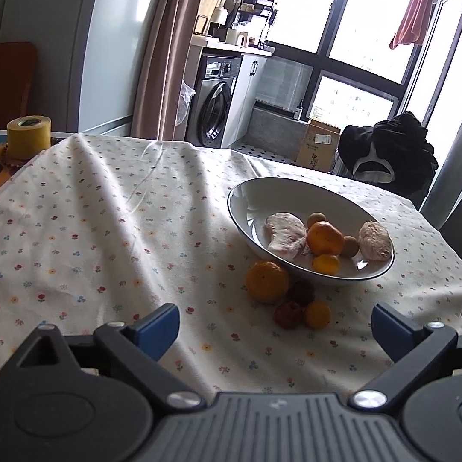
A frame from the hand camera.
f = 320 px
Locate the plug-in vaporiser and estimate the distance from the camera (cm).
I can't find the plug-in vaporiser in this picture.

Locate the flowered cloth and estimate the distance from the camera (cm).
(89, 245), 27.8 cm

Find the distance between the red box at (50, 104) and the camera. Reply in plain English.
I can't answer that: there isn't a red box in the photo.

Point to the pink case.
This image doesn't seem to have a pink case in it.

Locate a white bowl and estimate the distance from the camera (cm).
(250, 197), 39.9 cm

